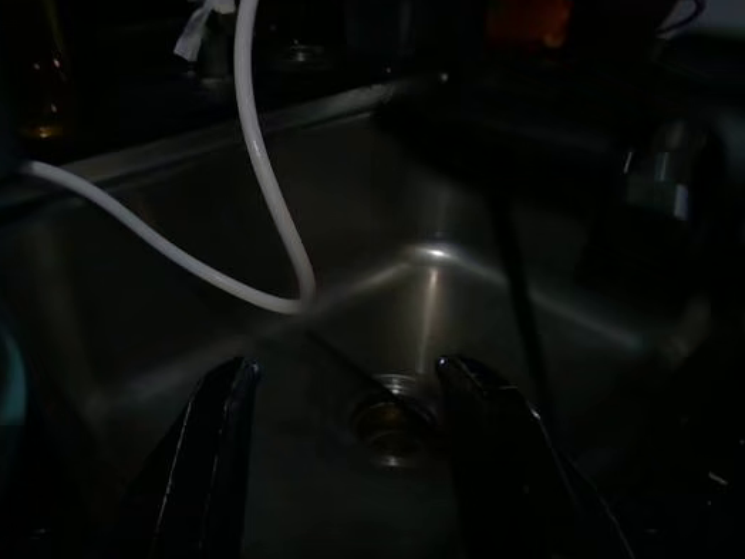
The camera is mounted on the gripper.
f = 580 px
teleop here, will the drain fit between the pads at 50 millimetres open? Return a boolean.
false
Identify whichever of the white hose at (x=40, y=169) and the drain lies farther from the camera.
the drain
